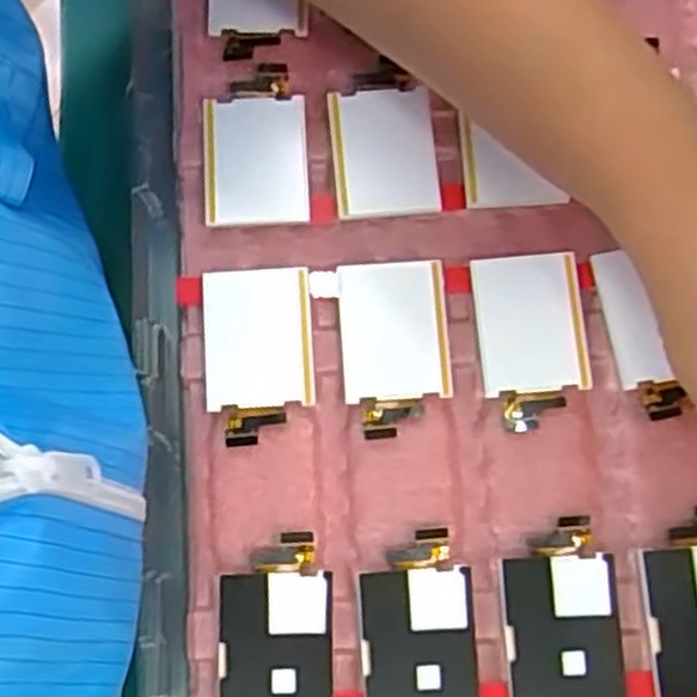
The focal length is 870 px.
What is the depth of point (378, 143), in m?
0.294
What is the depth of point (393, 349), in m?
0.283
